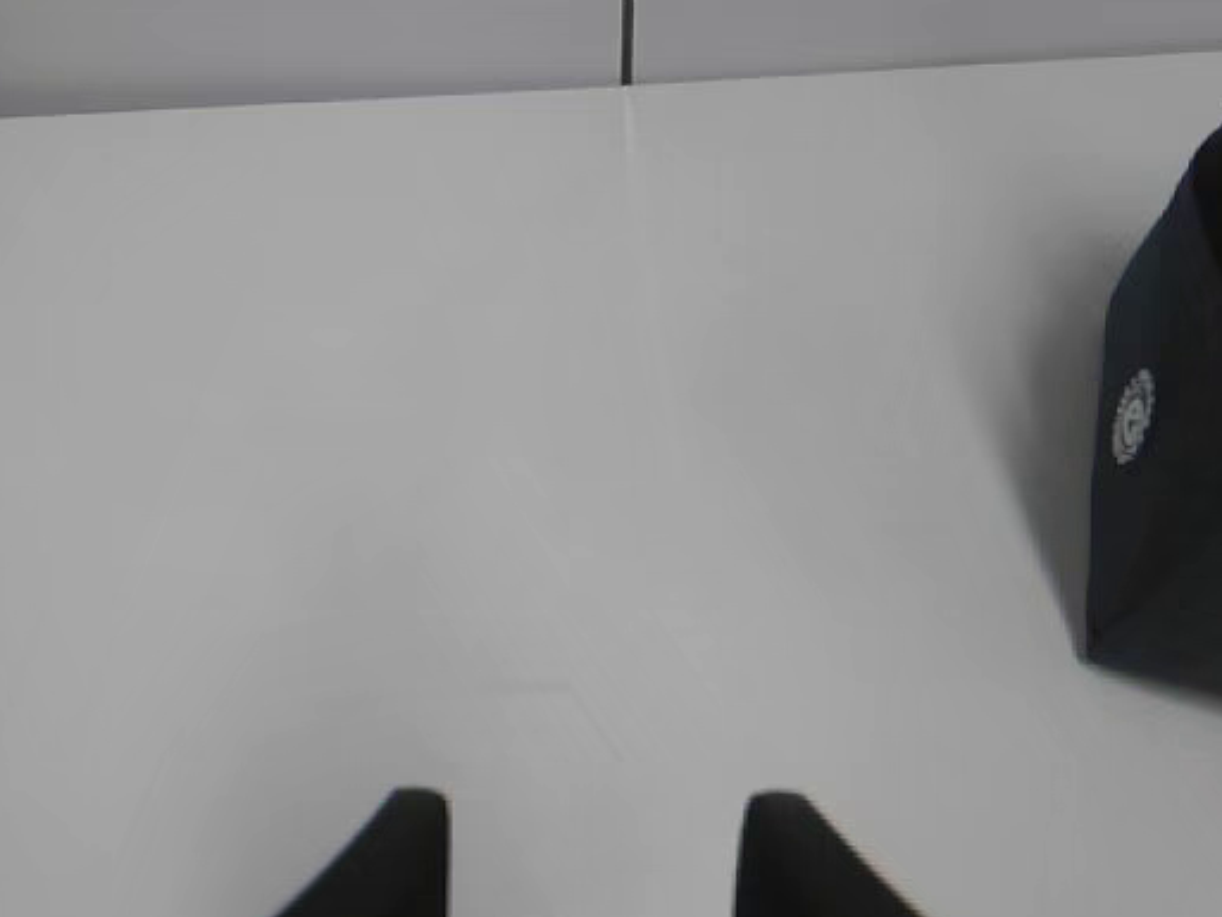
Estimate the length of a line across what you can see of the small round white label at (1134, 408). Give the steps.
Physical size ≈ 3.6 cm
Endpoints: (1120, 466), (1145, 366)
Size in the image = √((1145 − 1120)² + (466 − 366)²) = 103 px
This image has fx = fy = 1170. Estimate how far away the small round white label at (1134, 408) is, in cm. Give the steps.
Depth = focal length × physical size / size in the image = 1170 × 3.6 / 103 = 40.9 cm
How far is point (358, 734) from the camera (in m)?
0.399
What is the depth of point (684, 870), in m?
0.365
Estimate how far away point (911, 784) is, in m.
0.386
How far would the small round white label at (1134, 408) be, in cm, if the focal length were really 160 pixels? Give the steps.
Depth = focal length × physical size / size in the image = 160 × 3.6 / 103 = 5.6 cm
